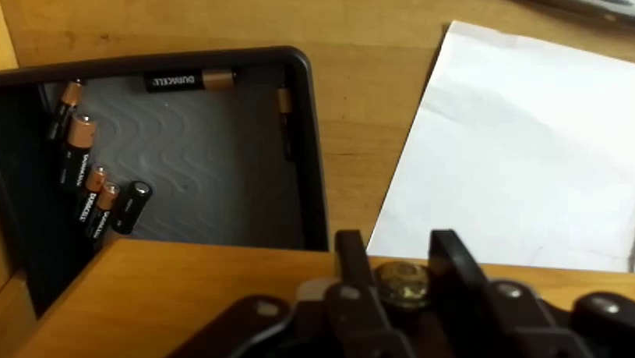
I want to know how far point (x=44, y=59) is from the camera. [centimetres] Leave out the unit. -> 31.5
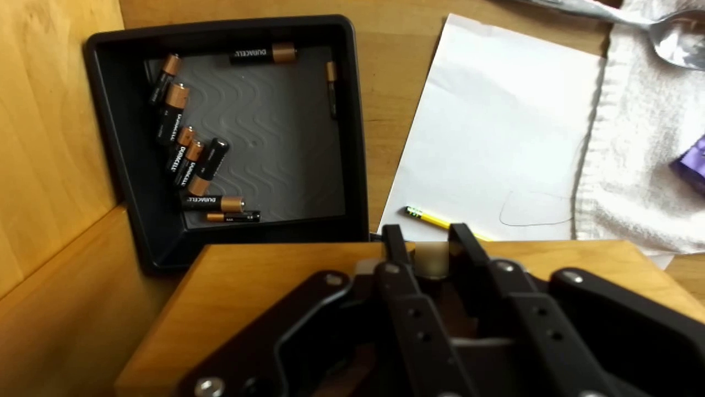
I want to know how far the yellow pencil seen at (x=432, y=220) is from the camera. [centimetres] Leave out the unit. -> 35.9
